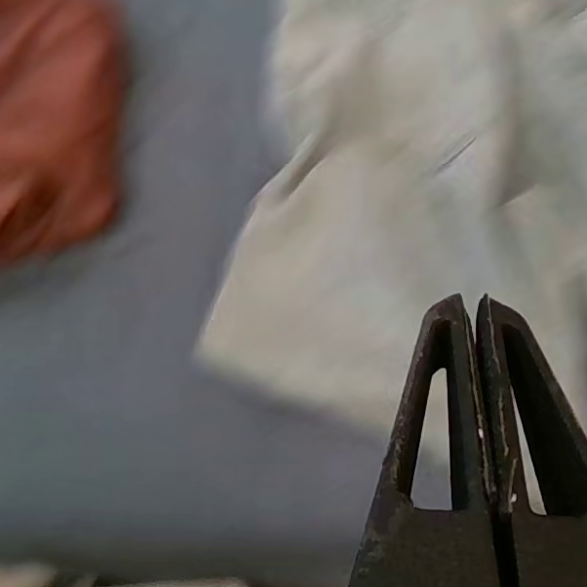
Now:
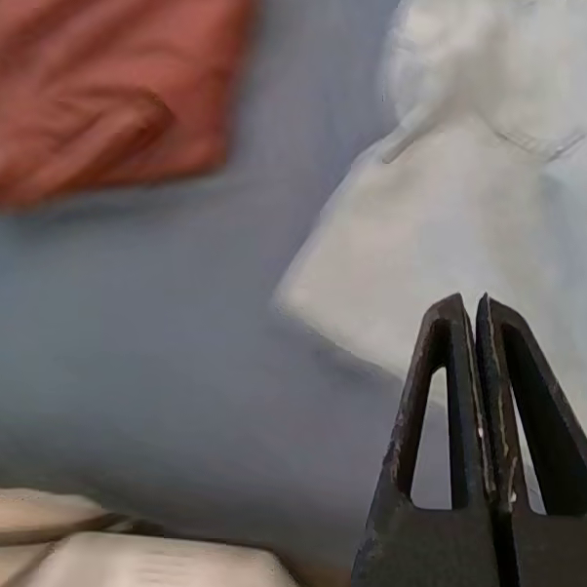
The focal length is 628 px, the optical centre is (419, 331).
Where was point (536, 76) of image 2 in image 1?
[415, 87]
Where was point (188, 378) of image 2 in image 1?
[125, 439]
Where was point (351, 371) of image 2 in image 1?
[284, 404]
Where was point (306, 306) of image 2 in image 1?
[228, 354]
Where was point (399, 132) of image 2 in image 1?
[291, 164]
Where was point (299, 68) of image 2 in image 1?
[184, 107]
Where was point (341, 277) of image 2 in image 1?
[257, 317]
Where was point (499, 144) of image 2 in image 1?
[390, 160]
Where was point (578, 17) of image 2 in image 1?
[446, 23]
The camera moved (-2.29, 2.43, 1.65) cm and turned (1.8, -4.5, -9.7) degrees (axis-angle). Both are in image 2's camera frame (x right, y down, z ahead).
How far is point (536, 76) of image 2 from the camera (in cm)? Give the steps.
Same point in image 1: (415, 87)
Lens distortion: small
Corrected for the turn = (415, 87) rotated by (-1.8, 4.5, 9.7) degrees = (503, 115)
Parallax in y = 115 - 76 = 39 px
Pixels from centre = 115 - 331 = -216 px
Depth = (focal length * move down - pixels from centre * move ahead) / parallax = (628 * 2.43 - (-216) * 1.65) / 39 = (1526.04 - (-356.4)) / 39 = 1882.44 / 39 = 48.3 cm
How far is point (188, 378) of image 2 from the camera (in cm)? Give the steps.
Same point in image 1: (125, 439)
Lens distortion: small
Corrected for the turn = (125, 439) rotated by (-1.8, 4.5, 9.7) degrees = (167, 410)
Parallax in y = 410 - 378 = 32 px
Pixels from centre = 410 - 331 = 79 px
Depth = (focal length * move down - pixels from centre * move ahead) / parallax = (628 * 2.43 - 79 * 1.65) / 32 = (1526.04 - 130.35) / 32 = 1395.69 / 32 = 43.6 cm
